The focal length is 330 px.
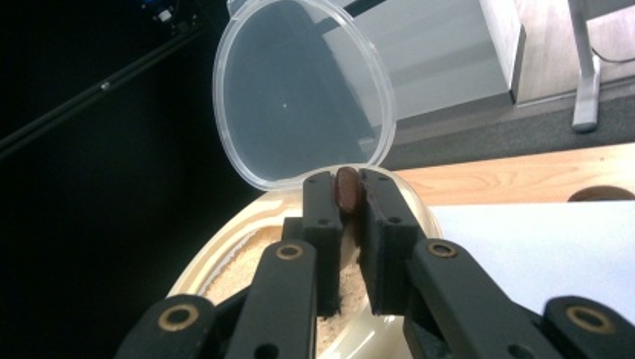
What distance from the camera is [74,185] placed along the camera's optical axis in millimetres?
1008

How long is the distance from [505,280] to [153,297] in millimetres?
1199

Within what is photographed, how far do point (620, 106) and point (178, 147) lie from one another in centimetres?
169.5

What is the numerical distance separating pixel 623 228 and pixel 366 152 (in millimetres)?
226

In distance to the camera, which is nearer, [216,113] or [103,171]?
[216,113]

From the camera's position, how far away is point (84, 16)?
1066mm

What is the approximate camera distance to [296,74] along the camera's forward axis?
0.716 ft

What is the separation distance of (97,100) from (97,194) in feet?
1.008

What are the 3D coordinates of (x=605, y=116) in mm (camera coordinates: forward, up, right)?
(1273, 242, 1105)

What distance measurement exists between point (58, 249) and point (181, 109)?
613 millimetres

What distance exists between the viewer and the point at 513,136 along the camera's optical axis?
1477mm

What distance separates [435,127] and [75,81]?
165.2cm

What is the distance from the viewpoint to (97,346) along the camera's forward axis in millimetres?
1032

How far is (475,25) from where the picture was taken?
149.7cm

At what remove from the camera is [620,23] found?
1620mm

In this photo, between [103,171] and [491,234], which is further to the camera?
[103,171]

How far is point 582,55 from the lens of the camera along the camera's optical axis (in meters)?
1.379

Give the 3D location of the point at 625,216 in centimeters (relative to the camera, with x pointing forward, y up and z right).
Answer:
(26.6, -2.9, 24.6)

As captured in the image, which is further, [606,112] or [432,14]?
[432,14]

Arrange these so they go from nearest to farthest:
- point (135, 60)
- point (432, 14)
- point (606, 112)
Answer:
1. point (135, 60)
2. point (606, 112)
3. point (432, 14)

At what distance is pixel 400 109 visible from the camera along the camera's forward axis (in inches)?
77.34

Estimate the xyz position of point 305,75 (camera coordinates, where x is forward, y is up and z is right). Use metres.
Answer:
(0.213, 0.067, -0.008)

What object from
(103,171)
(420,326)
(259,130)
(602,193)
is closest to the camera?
(420,326)
